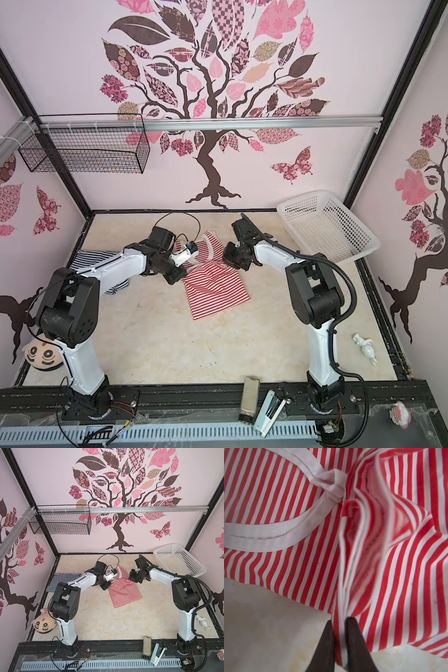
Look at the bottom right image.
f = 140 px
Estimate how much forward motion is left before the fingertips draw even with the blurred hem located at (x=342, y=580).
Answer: 16 mm.
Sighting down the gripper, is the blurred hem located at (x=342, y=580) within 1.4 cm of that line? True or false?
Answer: False.
